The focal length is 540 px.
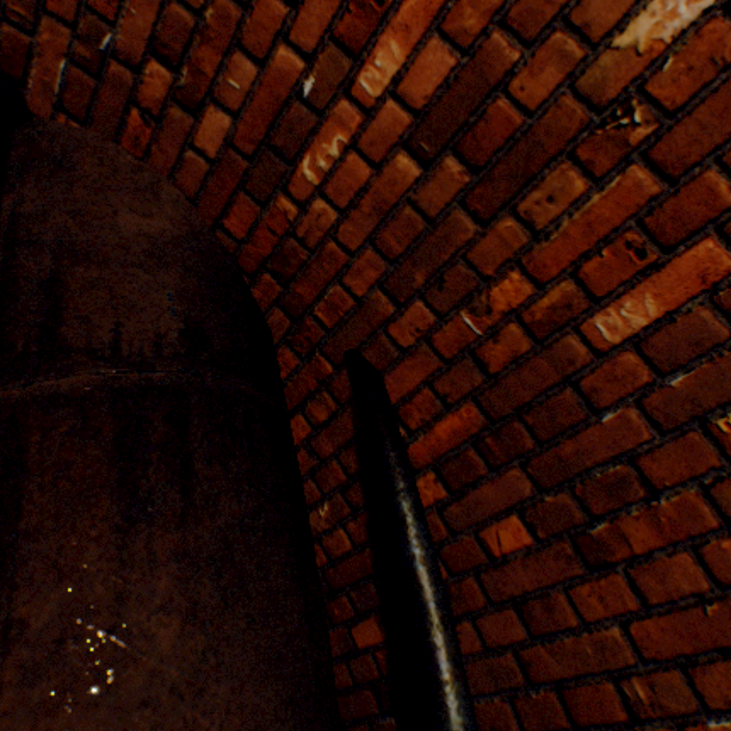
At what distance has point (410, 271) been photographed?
1361 mm

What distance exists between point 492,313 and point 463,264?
0.44 feet

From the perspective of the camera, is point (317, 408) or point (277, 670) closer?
point (277, 670)

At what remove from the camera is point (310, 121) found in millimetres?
1273

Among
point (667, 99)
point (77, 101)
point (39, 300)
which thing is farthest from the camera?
point (77, 101)

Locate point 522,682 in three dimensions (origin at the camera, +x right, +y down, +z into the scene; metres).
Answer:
(0.38, 0.77, 1.46)

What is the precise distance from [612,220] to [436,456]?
2.46 feet

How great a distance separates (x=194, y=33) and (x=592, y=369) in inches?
47.5

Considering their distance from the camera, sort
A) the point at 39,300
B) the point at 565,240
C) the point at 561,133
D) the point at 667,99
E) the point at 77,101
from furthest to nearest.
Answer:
1. the point at 77,101
2. the point at 39,300
3. the point at 565,240
4. the point at 561,133
5. the point at 667,99

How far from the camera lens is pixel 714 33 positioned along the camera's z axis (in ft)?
2.91

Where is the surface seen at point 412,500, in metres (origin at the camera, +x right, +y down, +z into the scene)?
(0.11, 0.32, 1.38)

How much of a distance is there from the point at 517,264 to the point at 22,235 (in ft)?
4.03

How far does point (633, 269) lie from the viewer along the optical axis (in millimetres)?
1089

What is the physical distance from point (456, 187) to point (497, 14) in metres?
0.35

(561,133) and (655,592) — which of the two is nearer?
(561,133)

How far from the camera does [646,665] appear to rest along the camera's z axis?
4.07 ft

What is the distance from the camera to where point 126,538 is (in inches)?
40.6

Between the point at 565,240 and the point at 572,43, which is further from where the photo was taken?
the point at 565,240

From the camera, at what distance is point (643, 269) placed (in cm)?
108

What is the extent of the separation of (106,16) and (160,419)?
100 centimetres

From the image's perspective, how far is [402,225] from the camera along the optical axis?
1314mm

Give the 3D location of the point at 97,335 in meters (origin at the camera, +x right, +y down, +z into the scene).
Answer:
(-0.62, -0.07, 1.21)

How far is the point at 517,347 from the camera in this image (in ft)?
4.21
